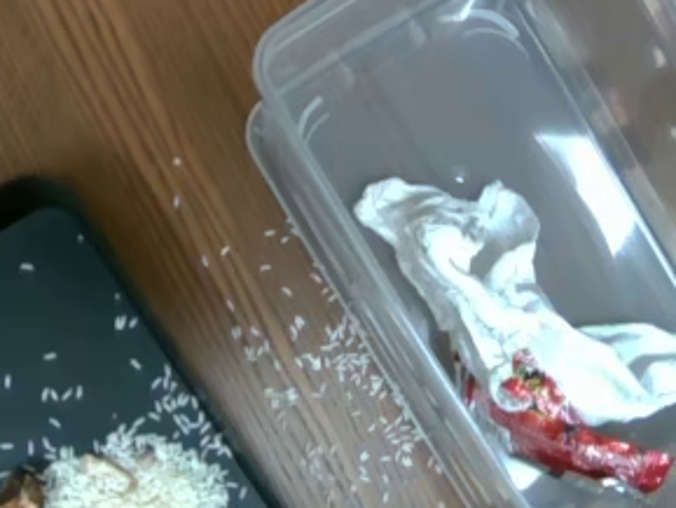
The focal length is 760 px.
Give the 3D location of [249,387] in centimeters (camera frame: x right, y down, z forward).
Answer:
(-4.8, 7.2, 40.6)

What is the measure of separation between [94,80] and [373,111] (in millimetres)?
149

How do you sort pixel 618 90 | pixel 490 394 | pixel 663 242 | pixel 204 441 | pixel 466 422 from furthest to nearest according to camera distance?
pixel 663 242 → pixel 618 90 → pixel 204 441 → pixel 490 394 → pixel 466 422

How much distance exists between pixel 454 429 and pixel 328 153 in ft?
0.542

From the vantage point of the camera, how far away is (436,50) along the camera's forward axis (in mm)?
436

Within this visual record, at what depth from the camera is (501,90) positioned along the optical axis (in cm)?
44.2

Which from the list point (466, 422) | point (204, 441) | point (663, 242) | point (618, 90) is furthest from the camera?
point (663, 242)

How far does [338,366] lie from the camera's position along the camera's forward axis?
0.416 meters

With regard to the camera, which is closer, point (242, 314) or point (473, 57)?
point (242, 314)

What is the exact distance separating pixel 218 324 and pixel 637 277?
0.809 ft

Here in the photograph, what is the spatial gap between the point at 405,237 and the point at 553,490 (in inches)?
6.92

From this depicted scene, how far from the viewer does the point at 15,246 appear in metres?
0.387

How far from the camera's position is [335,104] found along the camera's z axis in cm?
42.3

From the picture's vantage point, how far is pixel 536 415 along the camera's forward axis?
1.275 feet

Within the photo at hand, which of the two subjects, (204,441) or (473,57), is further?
(473,57)

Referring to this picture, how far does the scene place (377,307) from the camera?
41.8cm

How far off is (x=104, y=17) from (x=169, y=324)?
0.539 ft

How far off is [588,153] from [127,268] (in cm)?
27.0

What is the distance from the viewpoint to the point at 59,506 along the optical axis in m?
0.378

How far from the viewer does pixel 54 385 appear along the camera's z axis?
1.263 ft

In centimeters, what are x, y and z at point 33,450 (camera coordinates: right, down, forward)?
(-15.5, 10.0, 38.0)

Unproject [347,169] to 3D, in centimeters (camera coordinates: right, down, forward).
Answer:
(0.5, -4.5, 42.2)
